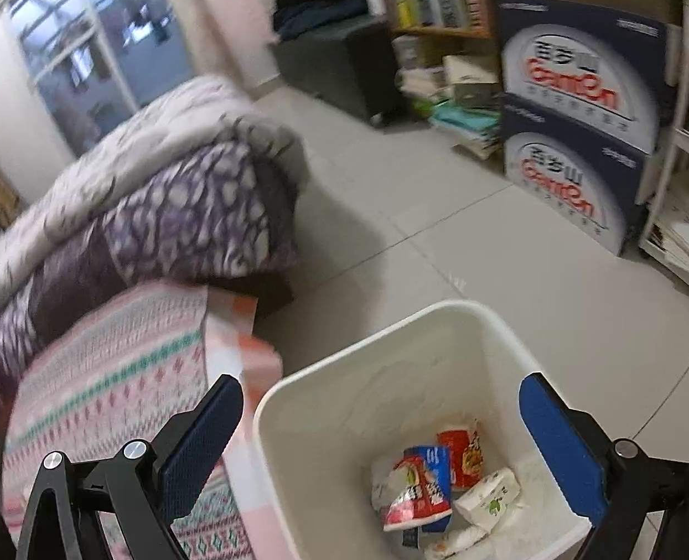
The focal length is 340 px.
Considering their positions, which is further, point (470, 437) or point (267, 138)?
point (267, 138)

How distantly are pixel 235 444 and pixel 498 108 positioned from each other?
86.3 cm

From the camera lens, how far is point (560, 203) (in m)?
0.622

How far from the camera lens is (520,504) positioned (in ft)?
1.070

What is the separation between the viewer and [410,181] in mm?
881

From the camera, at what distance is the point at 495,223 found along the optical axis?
2.256 ft

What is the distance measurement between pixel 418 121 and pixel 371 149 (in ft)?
0.754

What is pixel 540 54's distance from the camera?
1.489 ft

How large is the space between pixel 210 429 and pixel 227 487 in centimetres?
19.6

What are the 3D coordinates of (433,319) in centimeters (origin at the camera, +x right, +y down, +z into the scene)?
(7.5, 3.3, 28.2)

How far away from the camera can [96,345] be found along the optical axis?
1.321 feet

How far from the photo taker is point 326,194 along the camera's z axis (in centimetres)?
95.5

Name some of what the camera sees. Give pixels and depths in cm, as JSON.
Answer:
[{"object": "torn red-and-white snack bag", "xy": [419, 496], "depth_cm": 31.9}, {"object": "bin", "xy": [294, 449], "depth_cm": 28.5}, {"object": "red packet", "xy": [463, 453], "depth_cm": 37.6}, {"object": "blue packet", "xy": [436, 461], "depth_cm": 37.5}, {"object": "white tissue pack", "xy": [488, 496], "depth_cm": 31.9}, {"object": "purple patterned quilt", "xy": [172, 221], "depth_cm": 47.4}]

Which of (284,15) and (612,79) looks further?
(284,15)

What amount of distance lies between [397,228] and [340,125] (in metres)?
0.738

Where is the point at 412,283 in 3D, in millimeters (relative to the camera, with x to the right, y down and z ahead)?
(131, 6, 651)

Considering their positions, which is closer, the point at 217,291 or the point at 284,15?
the point at 217,291

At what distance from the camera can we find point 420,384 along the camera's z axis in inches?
13.01
